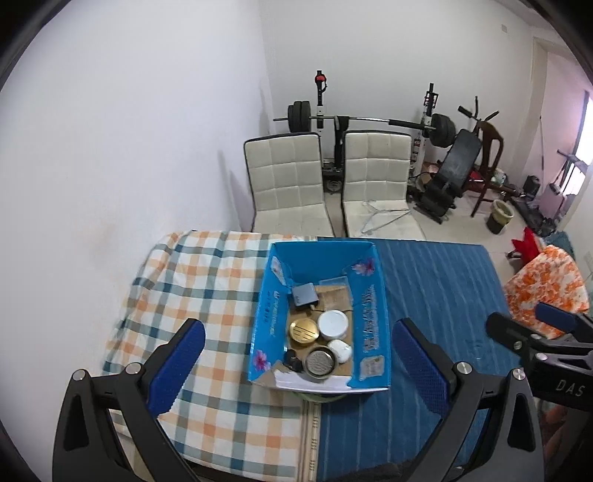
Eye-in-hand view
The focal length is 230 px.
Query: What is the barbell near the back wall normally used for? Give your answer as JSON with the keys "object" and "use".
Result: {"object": "barbell", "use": "lifting weights for strength training"}
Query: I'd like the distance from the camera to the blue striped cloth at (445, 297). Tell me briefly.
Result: The blue striped cloth at (445, 297) sits about 52.6 centimeters away.
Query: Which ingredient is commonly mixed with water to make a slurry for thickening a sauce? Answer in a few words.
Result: Cornstarch
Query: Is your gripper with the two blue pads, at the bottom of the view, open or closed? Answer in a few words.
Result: It is open.
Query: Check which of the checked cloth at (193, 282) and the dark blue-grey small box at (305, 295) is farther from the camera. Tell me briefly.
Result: I'd go with the checked cloth.
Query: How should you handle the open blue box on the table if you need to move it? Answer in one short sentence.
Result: Keep it level and grip it gently so the items inside don't spill and the sides don't crush.
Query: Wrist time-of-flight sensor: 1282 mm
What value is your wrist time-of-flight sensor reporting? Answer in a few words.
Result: 1282 mm
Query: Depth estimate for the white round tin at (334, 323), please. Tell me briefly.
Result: 48.2 centimeters or so.
